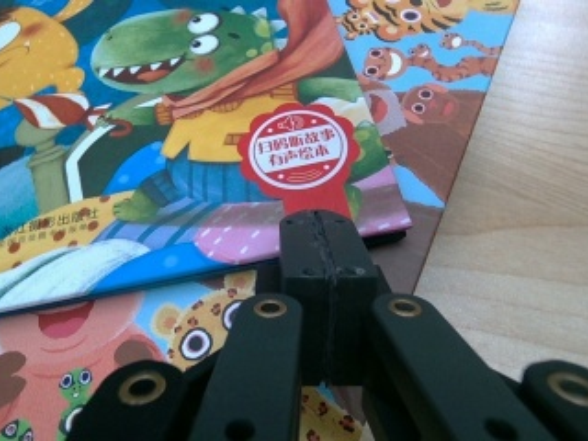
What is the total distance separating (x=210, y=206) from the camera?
11.9 centimetres

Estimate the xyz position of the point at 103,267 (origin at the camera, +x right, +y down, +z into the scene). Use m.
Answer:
(-0.055, 0.013, 0.113)

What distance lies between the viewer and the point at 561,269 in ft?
0.423

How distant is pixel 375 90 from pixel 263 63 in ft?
0.137

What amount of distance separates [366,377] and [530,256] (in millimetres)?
88

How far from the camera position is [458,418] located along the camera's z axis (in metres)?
0.046

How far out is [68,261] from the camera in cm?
11.4

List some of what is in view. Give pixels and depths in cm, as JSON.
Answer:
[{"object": "animal book", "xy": [59, 368], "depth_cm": 10.7}]

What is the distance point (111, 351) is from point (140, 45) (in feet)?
0.385

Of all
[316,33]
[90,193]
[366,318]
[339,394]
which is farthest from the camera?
[316,33]

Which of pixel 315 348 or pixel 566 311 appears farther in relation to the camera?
pixel 566 311

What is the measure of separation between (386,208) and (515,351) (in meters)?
0.057

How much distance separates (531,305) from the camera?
0.408 feet

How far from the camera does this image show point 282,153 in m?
0.125

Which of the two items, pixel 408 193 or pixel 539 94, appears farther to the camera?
pixel 539 94

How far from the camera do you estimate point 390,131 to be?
0.136 metres

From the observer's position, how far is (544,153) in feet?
0.492

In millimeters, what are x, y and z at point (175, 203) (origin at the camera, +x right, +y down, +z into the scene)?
(-36, -5, 120)
